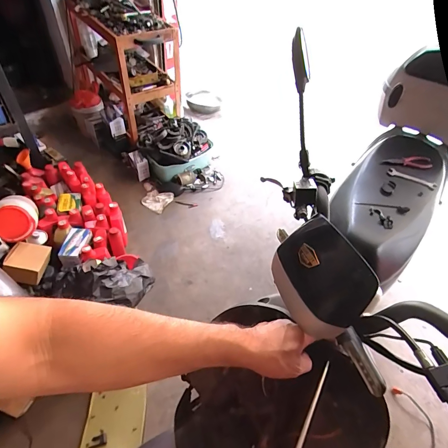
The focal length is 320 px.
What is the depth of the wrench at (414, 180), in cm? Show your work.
Opposite edges: (387, 170), (435, 188)
Real size across the view ≈ 16.8 cm
Apparent size = √((435 − 387)² + (188 − 170)²) = 51 px
Distance = focal length × real size ÷ apparent size = 320 × 16.8 ÷ 51 = 105.4 cm
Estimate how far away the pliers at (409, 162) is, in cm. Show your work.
Opposite edges: (383, 160), (432, 166)
Real size across the view ≈ 16.9 cm
Apparent size = √((432 − 383)² + (166 − 160)²) = 49 px
Distance = focal length × real size ÷ apparent size = 320 × 16.9 ÷ 49 = 110.4 cm
